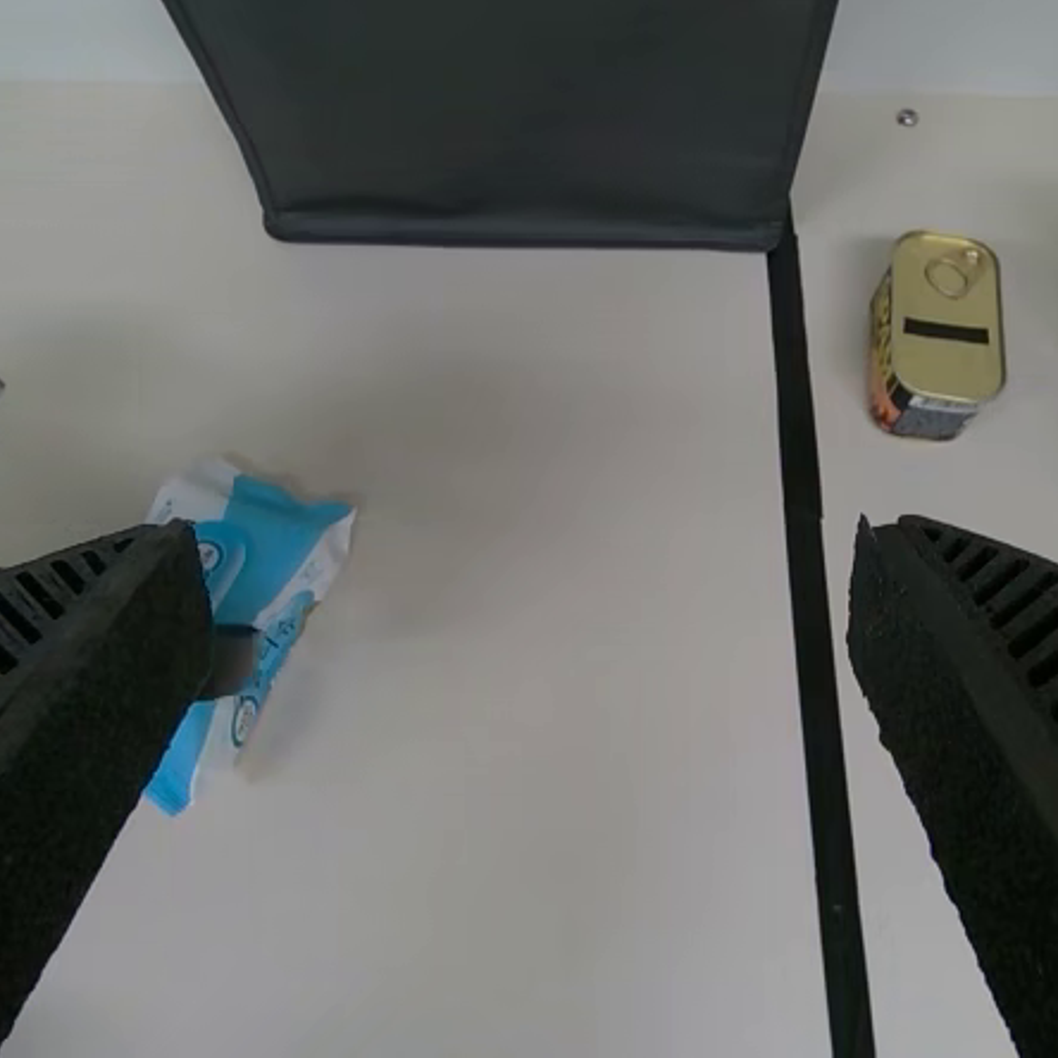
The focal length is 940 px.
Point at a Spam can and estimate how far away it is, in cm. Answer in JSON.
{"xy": [937, 313], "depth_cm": 46.9}
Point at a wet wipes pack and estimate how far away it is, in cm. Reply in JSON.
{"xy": [275, 546], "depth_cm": 41.1}
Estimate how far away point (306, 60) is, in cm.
43.1
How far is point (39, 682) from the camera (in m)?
0.081
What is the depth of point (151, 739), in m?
0.099
